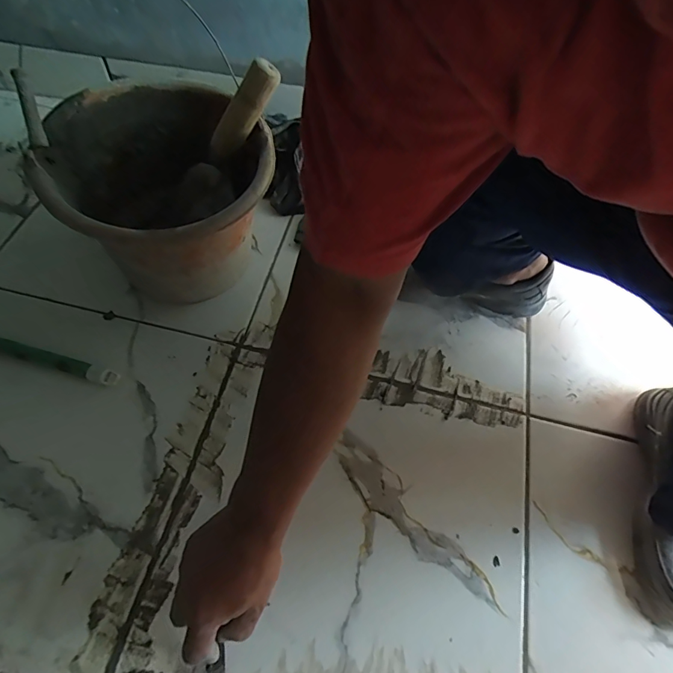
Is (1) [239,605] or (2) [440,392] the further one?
(2) [440,392]

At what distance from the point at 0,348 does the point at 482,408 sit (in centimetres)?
65.2

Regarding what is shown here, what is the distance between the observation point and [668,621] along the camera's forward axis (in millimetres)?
465

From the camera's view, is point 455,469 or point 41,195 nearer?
point 41,195

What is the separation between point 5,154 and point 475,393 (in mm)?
966

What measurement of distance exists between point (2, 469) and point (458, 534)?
538mm

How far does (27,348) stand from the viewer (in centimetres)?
57.9

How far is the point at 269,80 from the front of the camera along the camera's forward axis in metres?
0.480

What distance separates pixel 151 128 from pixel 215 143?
17.9 centimetres

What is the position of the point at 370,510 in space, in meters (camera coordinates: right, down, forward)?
(0.040, 0.205, 0.513)

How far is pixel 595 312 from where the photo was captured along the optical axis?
67.5 cm

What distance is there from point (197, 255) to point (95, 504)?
313 millimetres

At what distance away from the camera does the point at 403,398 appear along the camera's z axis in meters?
0.588

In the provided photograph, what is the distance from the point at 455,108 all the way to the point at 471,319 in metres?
0.477

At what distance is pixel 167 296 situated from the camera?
0.618 metres

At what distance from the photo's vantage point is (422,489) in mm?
527

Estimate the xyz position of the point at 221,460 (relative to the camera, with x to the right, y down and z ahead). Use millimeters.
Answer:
(-140, 152, 533)

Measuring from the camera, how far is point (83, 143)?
0.577 metres

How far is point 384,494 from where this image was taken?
522mm

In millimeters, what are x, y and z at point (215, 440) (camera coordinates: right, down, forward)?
(-151, 130, 544)

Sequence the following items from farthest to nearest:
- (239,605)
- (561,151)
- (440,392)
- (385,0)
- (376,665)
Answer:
(440,392)
(376,665)
(239,605)
(561,151)
(385,0)

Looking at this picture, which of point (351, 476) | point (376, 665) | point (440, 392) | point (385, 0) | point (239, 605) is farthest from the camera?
point (440, 392)

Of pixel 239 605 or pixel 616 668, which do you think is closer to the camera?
pixel 239 605
